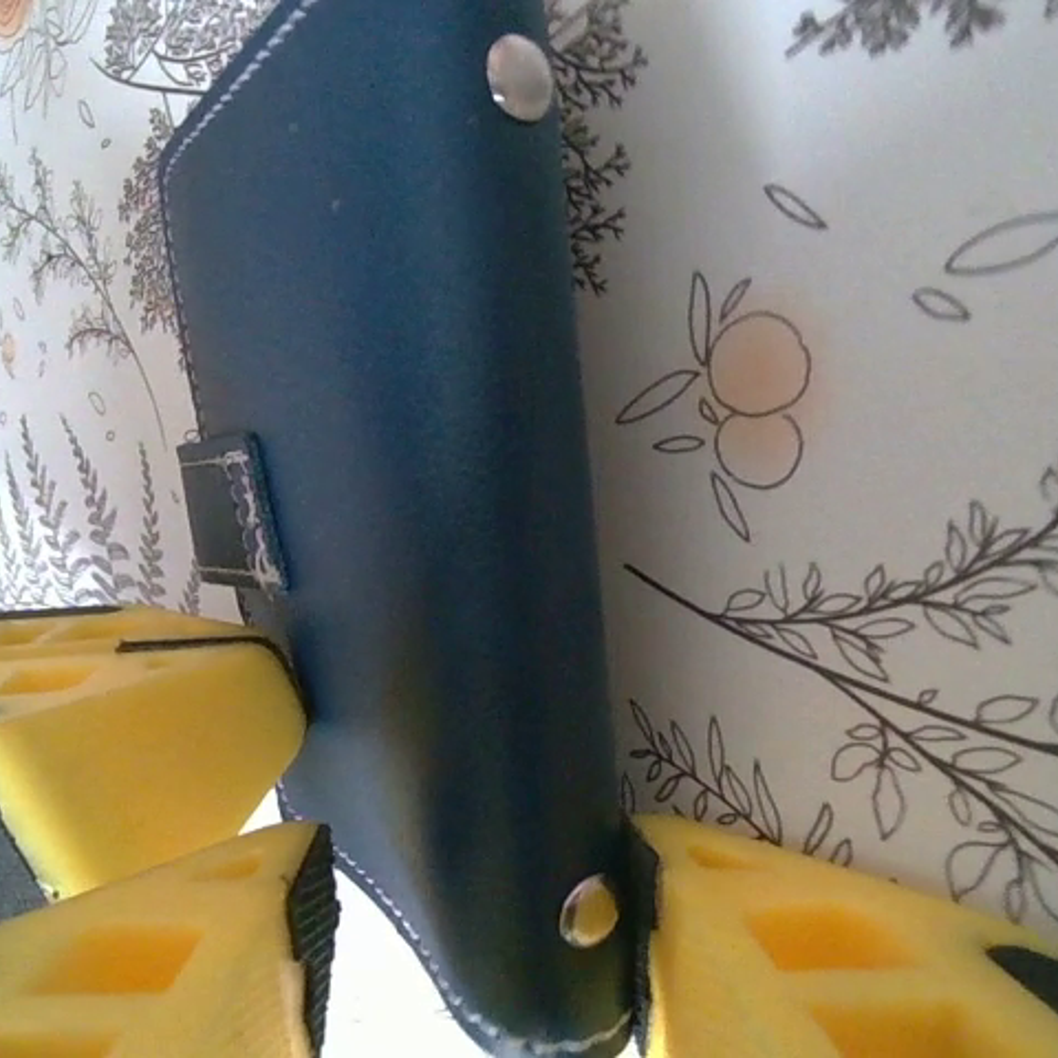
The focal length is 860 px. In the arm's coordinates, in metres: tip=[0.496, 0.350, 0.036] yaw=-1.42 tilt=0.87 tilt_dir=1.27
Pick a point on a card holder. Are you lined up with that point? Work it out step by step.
Card holder: pixel (364, 210)
Spot straight below the gripper: (473, 856)
Gap right in the picture ≈ -0.002 m
Gap up in the picture ≈ 0.067 m
Picture right, in the arm's axes = (cos(yaw), sin(yaw)) = (cos(-1.42), sin(-1.42)) = (0.150, -0.989)
Picture up, in the arm's axes = (-sin(yaw), cos(yaw)) = (0.989, 0.150)
Move = gap right × picture right + gap up × picture up = -0.002 × (0.150, -0.989) + 0.067 × (0.989, 0.150) = (0.066, 0.012) m
Target = tip + move = (0.496, 0.350) + (0.066, 0.012) = (0.562, 0.362) m
Length of the move = √(0.066² + 0.012²) = 0.067 m
Lined up (within 0.02 m)? 0.067 ≥ 0.02, so no
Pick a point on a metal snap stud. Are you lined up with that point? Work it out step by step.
Metal snap stud: pixel (516, 65)
Spot straight below the gripper: (473, 856)
Gap right in the picture ≈ 0.015 m
Gap up in the picture ≈ 0.076 m
Picture right, in the arm's axes = (cos(yaw), sin(yaw)) = (cos(-1.42), sin(-1.42)) = (0.150, -0.989)
Picture up, in the arm's axes = (-sin(yaw), cos(yaw)) = (0.989, 0.150)
Move = gap right × picture right + gap up × picture up = 0.015 × (0.150, -0.989) + 0.076 × (0.989, 0.150) = (0.077, -0.003) m
Target = tip + move = (0.496, 0.350) + (0.077, -0.003) = (0.573, 0.347) m
Length of the move = √(0.077² + (-0.003)²) = 0.077 m
Lined up (within 0.02 m)? 0.077 ≥ 0.02, so no
